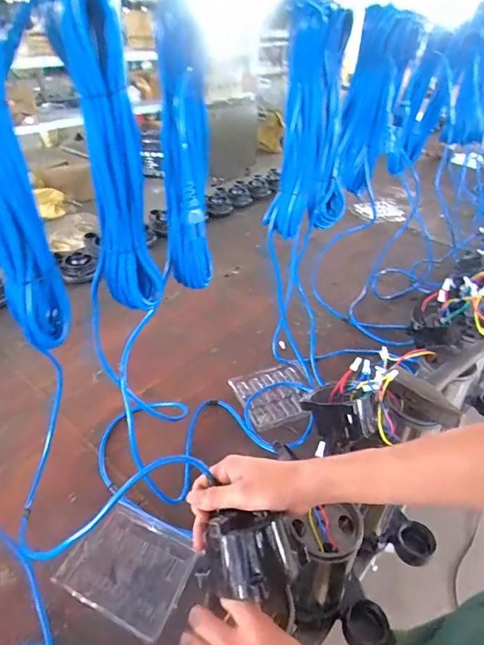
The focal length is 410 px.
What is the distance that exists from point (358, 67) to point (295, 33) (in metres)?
0.333

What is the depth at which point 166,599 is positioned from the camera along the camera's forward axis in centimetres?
57.8

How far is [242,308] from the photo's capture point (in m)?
1.196

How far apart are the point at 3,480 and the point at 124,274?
47.7 centimetres

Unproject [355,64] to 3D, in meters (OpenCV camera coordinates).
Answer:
(0.228, -0.523, 0.848)

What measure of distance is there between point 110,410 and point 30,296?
506mm

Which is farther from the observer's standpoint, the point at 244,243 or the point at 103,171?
the point at 244,243

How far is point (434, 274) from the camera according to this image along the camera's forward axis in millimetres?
1392

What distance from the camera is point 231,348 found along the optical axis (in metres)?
1.053

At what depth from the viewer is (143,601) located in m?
0.577

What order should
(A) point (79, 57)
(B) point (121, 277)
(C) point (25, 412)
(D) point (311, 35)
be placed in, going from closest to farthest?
1. (A) point (79, 57)
2. (B) point (121, 277)
3. (D) point (311, 35)
4. (C) point (25, 412)

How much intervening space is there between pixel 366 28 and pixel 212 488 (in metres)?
0.814

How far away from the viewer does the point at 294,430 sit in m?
0.820

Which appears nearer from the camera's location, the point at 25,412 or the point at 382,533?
the point at 382,533

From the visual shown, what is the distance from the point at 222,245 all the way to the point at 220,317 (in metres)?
0.470

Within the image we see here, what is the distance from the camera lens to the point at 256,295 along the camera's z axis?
122.3 centimetres

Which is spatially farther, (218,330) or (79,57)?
(218,330)

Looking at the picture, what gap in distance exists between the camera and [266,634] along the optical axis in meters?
0.349

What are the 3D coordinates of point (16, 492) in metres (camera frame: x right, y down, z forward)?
(-0.405, 0.304, 0.723)

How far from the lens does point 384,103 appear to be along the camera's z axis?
2.784ft

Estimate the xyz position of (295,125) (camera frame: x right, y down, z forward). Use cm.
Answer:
(8.7, -32.2, 68.1)

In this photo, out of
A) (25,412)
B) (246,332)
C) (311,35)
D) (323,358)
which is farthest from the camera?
(246,332)

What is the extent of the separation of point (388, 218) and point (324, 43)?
124.3cm
